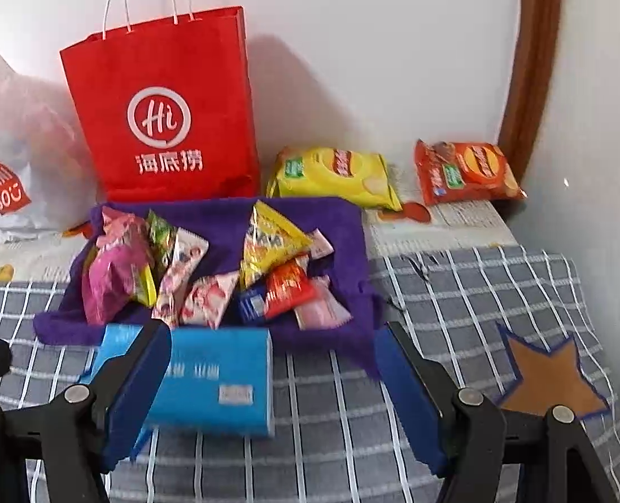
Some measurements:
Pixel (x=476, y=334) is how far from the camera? From the look of it, pixel (x=476, y=334) is 13.6 inches from the camera.
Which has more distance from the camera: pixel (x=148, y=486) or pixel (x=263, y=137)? As for pixel (x=263, y=137) and pixel (x=148, y=486), the farther away is pixel (x=263, y=137).
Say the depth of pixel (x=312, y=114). The distance between the lens and pixel (x=312, y=114) is 20.7 inches.
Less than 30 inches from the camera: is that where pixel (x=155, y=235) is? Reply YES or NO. YES
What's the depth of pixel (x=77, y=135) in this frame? The distance from the camera to pixel (x=77, y=135) comes out to 16.6 inches.
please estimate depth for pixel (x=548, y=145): From the lens, pixel (x=548, y=145) is about 19.2 inches away.
